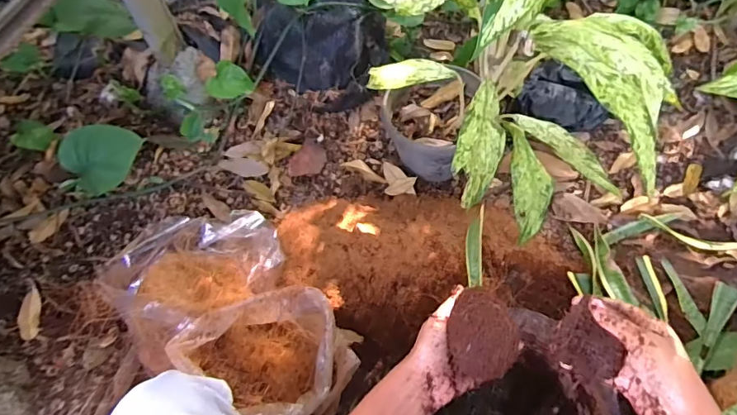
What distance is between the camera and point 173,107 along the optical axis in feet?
3.623

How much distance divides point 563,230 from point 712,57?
0.572 metres

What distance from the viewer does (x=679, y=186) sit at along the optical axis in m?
1.044

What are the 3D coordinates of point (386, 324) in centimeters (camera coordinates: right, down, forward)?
(3.3, 21.7, 89.4)

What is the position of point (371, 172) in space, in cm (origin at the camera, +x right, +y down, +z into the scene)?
(0.7, -8.2, 111.0)

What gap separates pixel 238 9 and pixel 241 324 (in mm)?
752

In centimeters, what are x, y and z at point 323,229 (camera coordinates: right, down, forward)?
(-9.6, 4.5, 100.1)

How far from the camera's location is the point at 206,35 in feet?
3.751

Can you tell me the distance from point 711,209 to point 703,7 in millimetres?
516

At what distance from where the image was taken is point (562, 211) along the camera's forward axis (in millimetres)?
1052

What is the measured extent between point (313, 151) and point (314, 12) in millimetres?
315

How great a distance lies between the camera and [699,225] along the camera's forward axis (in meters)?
0.999

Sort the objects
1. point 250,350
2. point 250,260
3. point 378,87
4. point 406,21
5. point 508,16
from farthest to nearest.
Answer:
point 406,21, point 378,87, point 250,260, point 250,350, point 508,16

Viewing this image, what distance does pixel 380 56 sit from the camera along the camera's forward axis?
1.174 meters

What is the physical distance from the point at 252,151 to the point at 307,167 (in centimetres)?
13.7

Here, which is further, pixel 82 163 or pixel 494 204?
pixel 494 204

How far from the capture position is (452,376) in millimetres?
473

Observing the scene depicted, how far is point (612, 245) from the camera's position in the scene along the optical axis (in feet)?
3.285

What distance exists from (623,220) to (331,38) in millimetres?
770

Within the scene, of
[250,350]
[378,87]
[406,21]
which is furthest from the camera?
[406,21]

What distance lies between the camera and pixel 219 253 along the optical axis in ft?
2.749

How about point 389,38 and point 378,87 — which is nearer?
point 378,87

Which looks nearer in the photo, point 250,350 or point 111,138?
point 250,350
